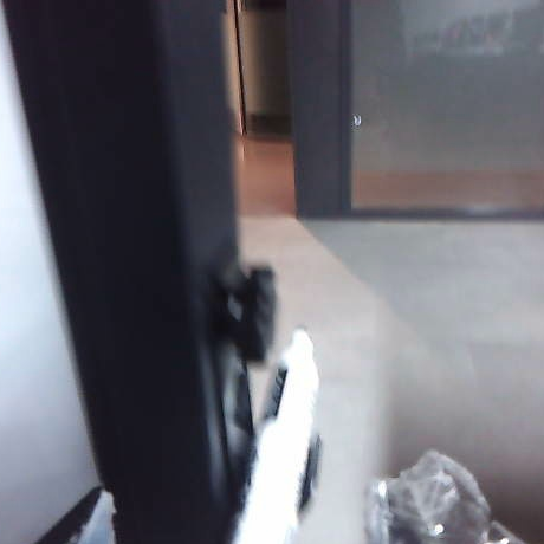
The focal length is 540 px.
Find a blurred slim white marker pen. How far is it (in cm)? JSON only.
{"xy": [283, 449], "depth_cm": 14.0}
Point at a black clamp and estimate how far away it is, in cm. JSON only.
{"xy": [248, 310], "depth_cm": 11.4}
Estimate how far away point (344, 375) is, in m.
1.627
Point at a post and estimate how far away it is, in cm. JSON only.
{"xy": [131, 238], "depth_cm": 10.1}
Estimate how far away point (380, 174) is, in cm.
281.7
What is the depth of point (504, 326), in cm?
184.9
